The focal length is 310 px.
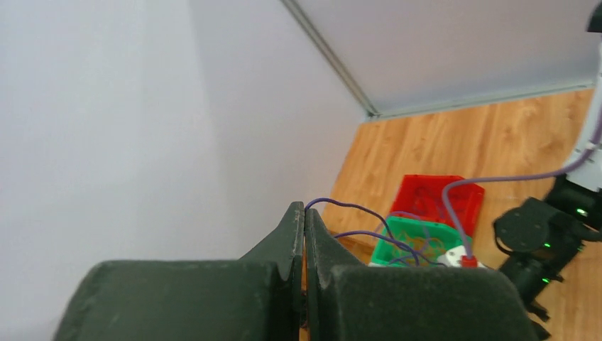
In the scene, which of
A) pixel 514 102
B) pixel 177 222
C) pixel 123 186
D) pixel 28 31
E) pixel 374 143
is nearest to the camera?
pixel 28 31

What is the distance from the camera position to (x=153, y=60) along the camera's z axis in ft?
2.16

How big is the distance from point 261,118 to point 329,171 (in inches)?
12.33

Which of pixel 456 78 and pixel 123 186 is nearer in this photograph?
pixel 123 186

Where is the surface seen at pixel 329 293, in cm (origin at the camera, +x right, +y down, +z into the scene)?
(0.3, 1.7, 4.3)

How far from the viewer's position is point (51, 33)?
52.8 cm

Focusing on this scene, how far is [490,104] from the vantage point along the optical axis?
83.4 centimetres

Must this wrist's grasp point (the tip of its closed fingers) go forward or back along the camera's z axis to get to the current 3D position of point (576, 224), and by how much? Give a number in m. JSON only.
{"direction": "forward", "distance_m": 0.224}

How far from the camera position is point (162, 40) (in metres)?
0.67

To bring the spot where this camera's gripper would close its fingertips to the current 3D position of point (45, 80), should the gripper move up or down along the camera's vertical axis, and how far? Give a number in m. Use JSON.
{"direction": "up", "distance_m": 0.180}

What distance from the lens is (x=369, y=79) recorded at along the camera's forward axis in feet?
3.46

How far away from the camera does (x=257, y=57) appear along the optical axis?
2.787 ft

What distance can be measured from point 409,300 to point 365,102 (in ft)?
3.84

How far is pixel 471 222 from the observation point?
0.66 m

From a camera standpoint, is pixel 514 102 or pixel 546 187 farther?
pixel 514 102

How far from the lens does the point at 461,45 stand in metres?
0.82

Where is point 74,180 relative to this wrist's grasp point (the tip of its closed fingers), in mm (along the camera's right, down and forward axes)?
(-432, -5, 418)

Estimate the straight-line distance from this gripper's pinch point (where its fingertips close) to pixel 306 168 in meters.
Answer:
0.82

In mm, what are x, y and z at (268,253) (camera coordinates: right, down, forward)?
(-11, 22, 87)

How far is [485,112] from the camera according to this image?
2.726 feet

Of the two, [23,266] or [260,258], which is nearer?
[260,258]

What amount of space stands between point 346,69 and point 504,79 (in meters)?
0.48

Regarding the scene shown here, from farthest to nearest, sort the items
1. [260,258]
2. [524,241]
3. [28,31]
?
[28,31] > [524,241] > [260,258]

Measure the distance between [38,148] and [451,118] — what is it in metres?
0.97

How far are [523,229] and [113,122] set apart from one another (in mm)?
714

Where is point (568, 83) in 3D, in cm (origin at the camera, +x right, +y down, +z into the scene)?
(65.8, -22.6, 76.0)

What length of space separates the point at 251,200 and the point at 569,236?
66.2cm
